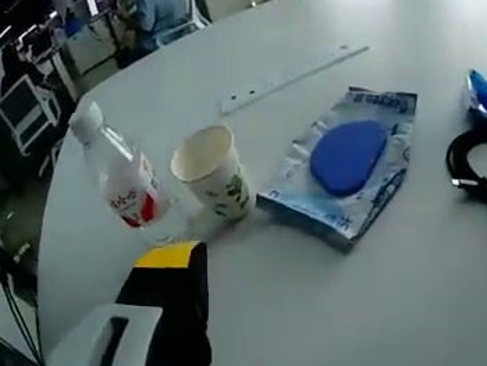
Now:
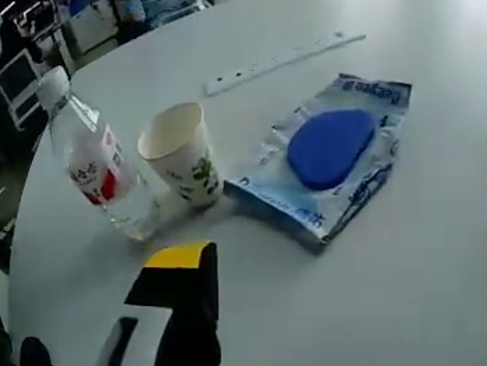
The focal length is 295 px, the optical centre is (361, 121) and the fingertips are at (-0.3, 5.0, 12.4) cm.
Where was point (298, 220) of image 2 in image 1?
[328, 224]
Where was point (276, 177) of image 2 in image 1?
[302, 188]
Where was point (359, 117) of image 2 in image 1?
[372, 127]
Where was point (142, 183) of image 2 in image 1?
[175, 201]
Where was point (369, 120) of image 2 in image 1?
[381, 129]
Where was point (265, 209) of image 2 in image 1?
[296, 217]
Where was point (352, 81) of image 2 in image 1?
[362, 93]
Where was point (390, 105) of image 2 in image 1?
[399, 114]
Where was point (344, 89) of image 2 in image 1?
[355, 102]
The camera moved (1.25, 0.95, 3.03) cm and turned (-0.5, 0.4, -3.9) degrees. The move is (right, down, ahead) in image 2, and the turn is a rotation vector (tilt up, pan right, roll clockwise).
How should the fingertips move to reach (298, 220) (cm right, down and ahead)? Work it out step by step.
Same point in image 1: (328, 224)
Lens distortion: too large to triangulate
Depth ≈ 21.3 cm
Right of the camera ≈ -4.8 cm
Down from the camera ≈ 7.6 cm
Offset = (right, down, depth) − fingertips = (-4.8, 7.6, 21.3) − (-0.3, 5.0, 12.4) = (-4.5, 2.6, 8.9) cm
Would the fingertips close on that exact spot? no
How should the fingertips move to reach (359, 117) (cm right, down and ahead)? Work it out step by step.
Same point in image 1: (372, 127)
Lens distortion: small
Corrected for the turn = (372, 127) rotated by (0.5, -0.4, 3.9) degrees = (370, 125)
Parallax in x = 370 − 359 = 11 px
Pixels from centre = 370 − 361 = 9 px
Depth = (focal length × move right − pixels from centre × move ahead) / parallax = (295 × 1.25 − 9 × 3.03) / 11 = (368.75 − 27.27) / 11 = 341.48 / 11 = 31.0 cm
Right of the camera = (x − centre x) × depth / focal length = (359 − 361) × 31.0 / 295 = -0.2 cm
Down from the camera = (y − centre y) × depth / focal length = (117 − 121) × 31.0 / 295 = -0.4 cm
Offset = (right, down, depth) − fingertips = (-0.2, -0.4, 31.0) − (-0.3, 5.0, 12.4) = (0.1, -5.4, 18.6) cm
Would the fingertips close on that exact spot? no
